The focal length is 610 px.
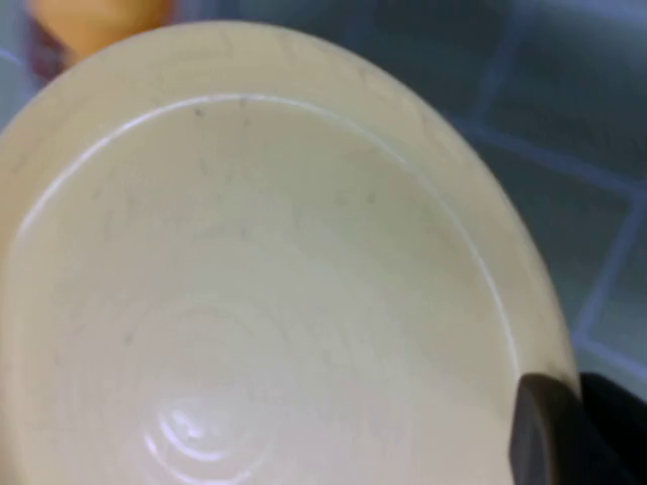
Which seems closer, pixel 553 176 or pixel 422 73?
pixel 553 176

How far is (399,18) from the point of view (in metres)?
0.224

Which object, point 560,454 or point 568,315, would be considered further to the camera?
point 568,315

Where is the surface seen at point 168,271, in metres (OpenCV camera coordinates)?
(-0.041, 0.004, 0.164)

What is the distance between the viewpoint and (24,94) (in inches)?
12.41

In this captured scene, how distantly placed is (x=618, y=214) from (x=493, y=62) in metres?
0.064

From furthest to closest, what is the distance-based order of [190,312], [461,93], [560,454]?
[461,93]
[190,312]
[560,454]

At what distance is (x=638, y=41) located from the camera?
186mm

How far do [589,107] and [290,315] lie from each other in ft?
0.382

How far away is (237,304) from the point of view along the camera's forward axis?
0.157m

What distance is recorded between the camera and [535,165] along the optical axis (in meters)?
0.198

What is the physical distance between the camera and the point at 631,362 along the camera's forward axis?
0.182 metres

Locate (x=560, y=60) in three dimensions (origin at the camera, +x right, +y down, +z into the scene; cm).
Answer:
(7.6, -6.2, 19.7)

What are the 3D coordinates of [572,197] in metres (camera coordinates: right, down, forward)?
(0.078, -0.018, 0.193)

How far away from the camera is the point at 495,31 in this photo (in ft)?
0.679

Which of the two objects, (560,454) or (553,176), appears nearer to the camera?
(560,454)

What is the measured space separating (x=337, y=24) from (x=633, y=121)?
111 mm

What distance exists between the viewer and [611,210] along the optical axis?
18.8cm

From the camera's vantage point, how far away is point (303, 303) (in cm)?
15.1

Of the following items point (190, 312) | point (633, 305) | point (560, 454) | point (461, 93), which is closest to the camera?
point (560, 454)

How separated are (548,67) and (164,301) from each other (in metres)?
0.140

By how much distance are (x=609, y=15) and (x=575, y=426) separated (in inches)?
5.83
